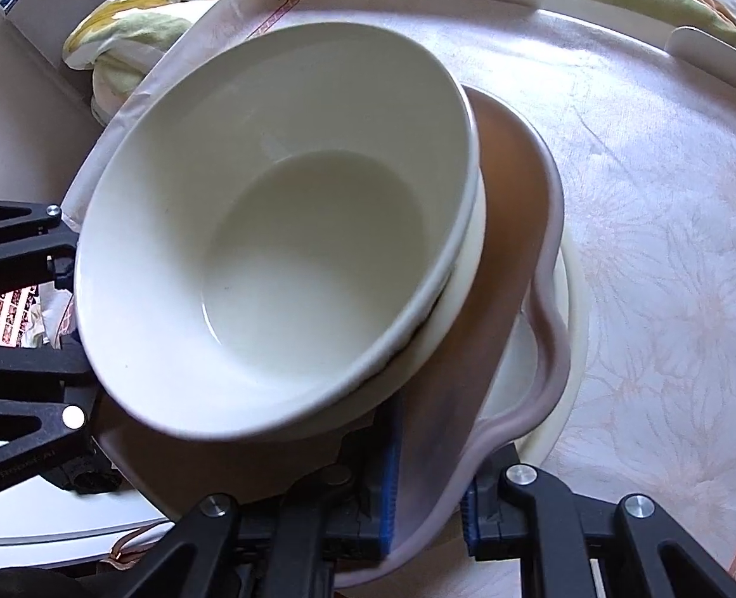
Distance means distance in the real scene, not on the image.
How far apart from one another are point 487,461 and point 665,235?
0.511 ft

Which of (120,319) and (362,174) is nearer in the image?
(120,319)

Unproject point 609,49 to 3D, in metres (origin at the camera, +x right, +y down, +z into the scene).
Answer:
(0.160, -0.176, 0.191)

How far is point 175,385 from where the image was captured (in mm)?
97

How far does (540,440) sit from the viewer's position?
0.423ft

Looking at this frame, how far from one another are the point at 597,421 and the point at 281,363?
12.9cm

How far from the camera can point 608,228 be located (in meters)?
0.161

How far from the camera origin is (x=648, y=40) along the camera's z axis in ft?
0.604

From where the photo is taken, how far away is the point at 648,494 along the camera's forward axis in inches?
4.79

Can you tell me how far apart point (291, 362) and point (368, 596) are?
11.8 centimetres

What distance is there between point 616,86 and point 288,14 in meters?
0.278

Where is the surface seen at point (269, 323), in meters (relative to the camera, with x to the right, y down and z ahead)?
(-0.033, 0.008, 0.128)

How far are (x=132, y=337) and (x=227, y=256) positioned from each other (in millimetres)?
51

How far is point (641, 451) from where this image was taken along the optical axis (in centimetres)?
12.9

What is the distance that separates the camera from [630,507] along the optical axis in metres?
0.058

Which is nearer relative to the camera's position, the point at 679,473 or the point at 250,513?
the point at 250,513

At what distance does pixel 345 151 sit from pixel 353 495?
11.8 cm

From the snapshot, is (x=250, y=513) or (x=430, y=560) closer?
(x=250, y=513)

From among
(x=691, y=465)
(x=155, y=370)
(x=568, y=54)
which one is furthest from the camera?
(x=568, y=54)

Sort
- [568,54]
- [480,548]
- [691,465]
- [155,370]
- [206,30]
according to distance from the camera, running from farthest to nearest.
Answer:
1. [206,30]
2. [568,54]
3. [691,465]
4. [155,370]
5. [480,548]

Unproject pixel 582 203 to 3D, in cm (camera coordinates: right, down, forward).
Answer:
(10.5, -4.8, 16.8)

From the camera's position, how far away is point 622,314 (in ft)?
0.488

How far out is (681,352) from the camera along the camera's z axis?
0.136 meters
